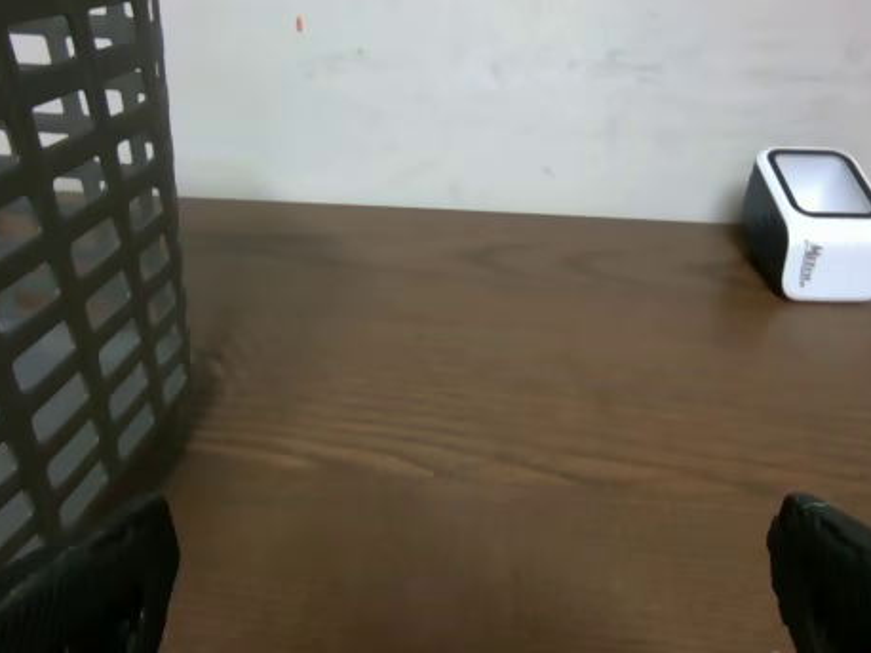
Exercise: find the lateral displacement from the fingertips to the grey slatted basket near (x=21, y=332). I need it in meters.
Close to 0.142m left.
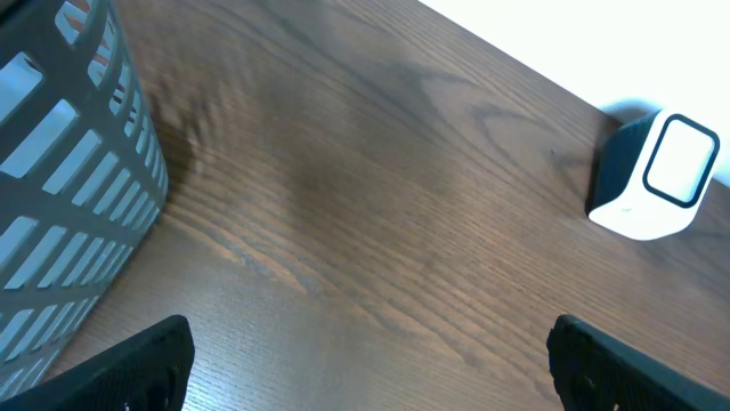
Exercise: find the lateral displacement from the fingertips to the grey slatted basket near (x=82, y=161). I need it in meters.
Close to 0.143m left.
